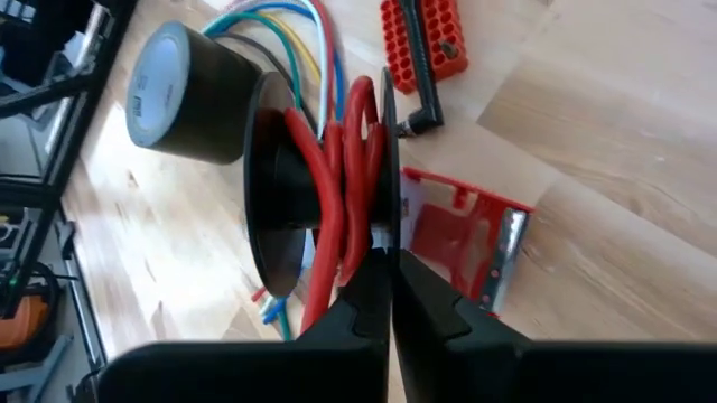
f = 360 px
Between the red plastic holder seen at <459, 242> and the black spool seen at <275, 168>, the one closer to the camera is the black spool.
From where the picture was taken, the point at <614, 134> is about 16.2 cm away.
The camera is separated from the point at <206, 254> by 34.3 cm.
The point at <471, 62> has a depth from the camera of 20.9 cm.
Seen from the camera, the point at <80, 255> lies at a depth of 53.4 cm.
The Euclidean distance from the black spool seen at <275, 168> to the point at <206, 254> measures 26.3 cm.
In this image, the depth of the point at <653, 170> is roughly 15.2 cm.
